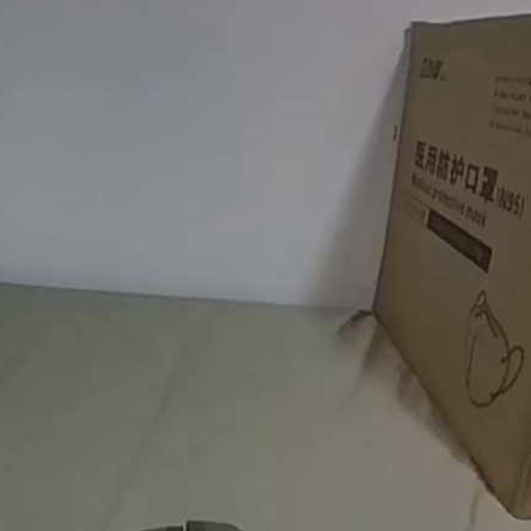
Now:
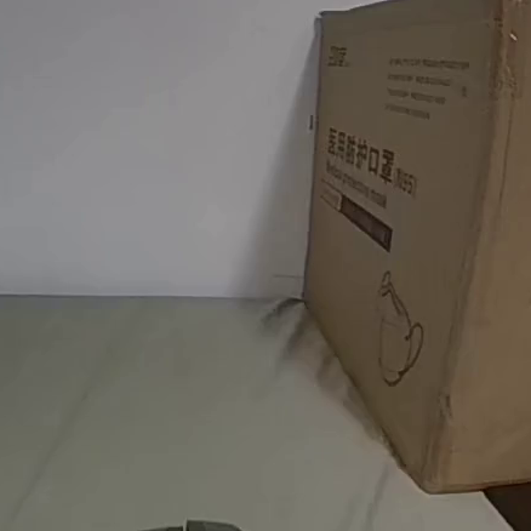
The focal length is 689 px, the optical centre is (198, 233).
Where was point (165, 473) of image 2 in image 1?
[256, 487]
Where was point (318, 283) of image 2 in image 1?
[393, 296]
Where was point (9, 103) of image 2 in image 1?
[89, 92]
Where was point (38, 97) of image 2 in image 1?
[119, 88]
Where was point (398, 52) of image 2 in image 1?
[507, 70]
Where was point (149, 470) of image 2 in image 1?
[240, 484]
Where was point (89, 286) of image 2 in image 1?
[157, 286]
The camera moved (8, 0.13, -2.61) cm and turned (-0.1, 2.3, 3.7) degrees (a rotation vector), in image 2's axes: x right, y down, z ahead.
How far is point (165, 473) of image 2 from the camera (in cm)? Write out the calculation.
In image 1: (256, 487)
Lens distortion: too large to triangulate
Estimated depth ≈ 67.1 cm
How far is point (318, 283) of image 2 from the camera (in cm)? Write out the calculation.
In image 1: (393, 296)
Lens distortion: too large to triangulate
Estimated depth ≈ 111.3 cm
